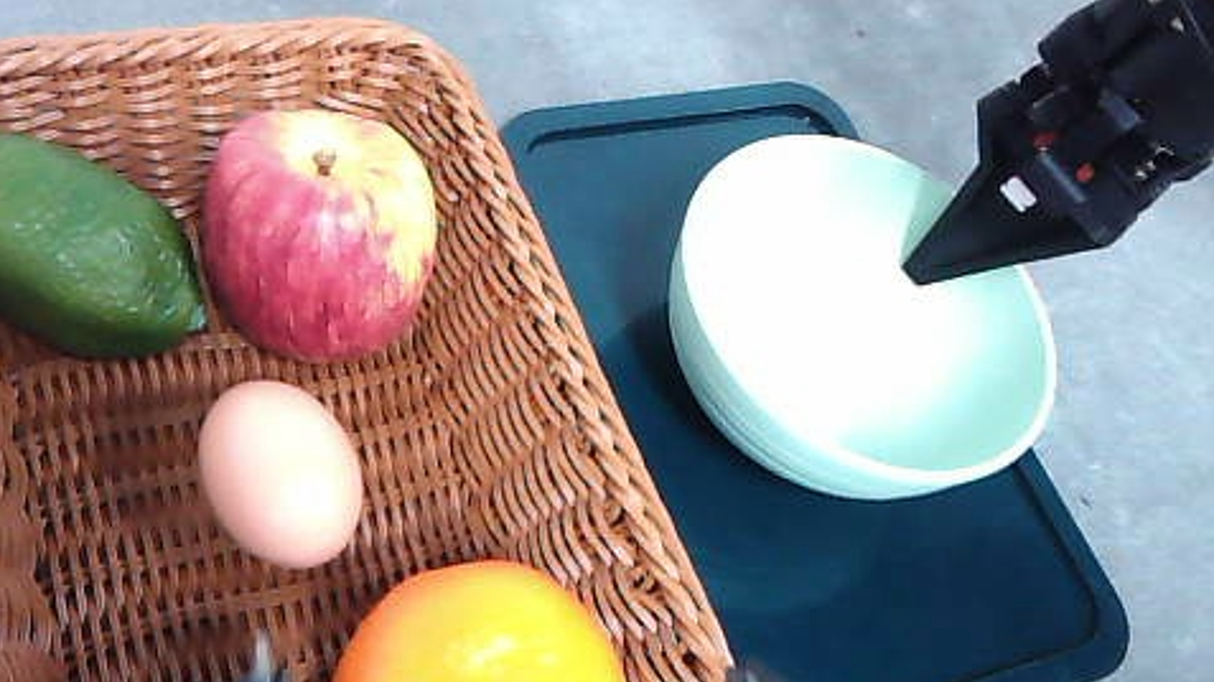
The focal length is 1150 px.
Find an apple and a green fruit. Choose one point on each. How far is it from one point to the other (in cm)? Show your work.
Apple: at (316, 220), depth ≈ 32.5 cm
Green fruit: at (39, 232), depth ≈ 32.3 cm
Offset in the image plane ≈ 7.7 cm
Depth offset = 32.5 - 32.3 = 0.2 cm
Distance = sqrt(offset in the image plane^2 + depth offset^2) = sqrt(7.7^2 + 0.2^2) = 7.7 cm
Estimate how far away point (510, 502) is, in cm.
36.0
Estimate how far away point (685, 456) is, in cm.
41.2
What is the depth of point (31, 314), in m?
0.336
